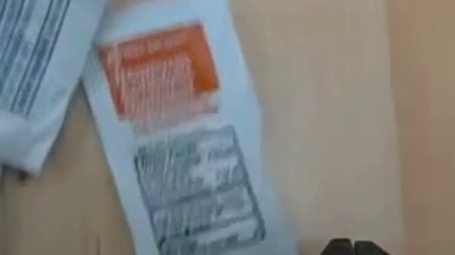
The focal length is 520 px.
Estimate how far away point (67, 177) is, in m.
0.101
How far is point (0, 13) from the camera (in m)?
0.092
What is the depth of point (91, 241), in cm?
10.1
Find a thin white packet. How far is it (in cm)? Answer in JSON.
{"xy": [166, 80], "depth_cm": 10.6}
